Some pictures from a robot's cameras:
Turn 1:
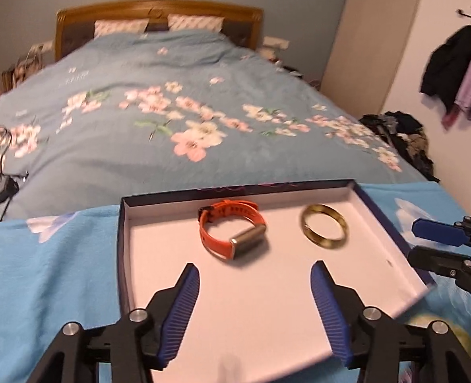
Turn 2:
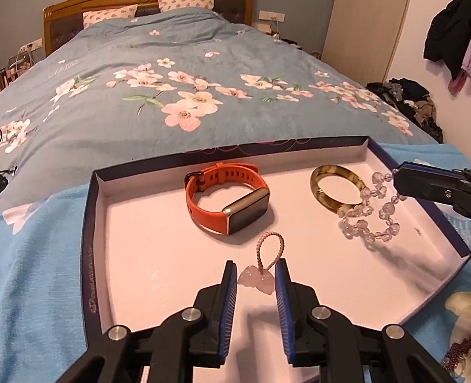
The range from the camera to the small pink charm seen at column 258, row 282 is 14.9 cm.
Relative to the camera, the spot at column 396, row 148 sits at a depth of 30.4 cm.
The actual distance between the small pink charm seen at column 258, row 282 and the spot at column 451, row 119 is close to 175.4 cm.
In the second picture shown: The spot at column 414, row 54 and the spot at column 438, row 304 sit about 190.4 cm from each other.
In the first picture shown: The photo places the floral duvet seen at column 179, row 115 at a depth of 55.3 cm.
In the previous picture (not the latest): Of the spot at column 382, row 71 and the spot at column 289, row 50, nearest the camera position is the spot at column 382, row 71.
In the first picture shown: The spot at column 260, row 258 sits 22.9 cm from the camera.
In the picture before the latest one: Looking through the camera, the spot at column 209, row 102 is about 75.9 cm away.
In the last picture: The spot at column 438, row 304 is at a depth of 14.0 cm.
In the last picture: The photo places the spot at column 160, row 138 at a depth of 37.2 cm.
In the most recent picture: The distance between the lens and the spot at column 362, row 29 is 160.9 cm.
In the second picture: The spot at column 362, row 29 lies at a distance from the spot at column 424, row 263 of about 228.7 cm.
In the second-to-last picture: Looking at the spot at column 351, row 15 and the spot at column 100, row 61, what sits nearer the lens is the spot at column 100, row 61.
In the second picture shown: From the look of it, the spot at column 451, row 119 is 107.8 cm from the camera.
